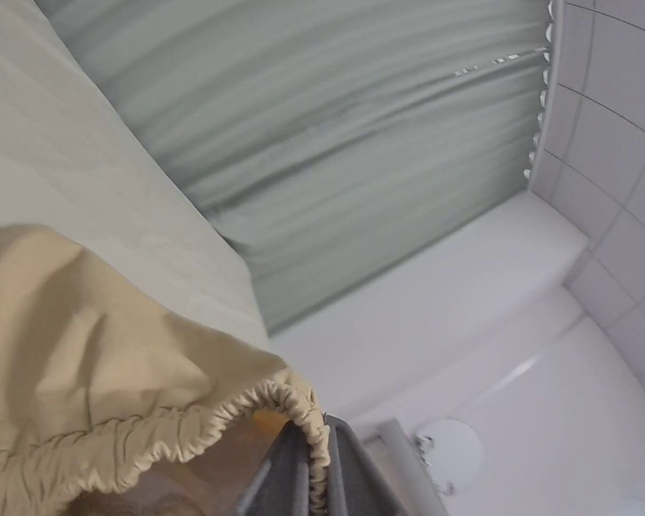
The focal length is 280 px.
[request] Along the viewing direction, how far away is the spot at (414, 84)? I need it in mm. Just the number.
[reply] 1287
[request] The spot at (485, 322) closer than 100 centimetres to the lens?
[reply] no
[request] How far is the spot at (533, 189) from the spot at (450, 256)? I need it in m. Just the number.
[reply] 1.220
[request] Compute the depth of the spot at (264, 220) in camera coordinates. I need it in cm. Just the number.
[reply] 148.3
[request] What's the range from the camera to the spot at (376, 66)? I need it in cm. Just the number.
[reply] 116.5
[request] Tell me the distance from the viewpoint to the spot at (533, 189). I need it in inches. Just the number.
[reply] 90.4
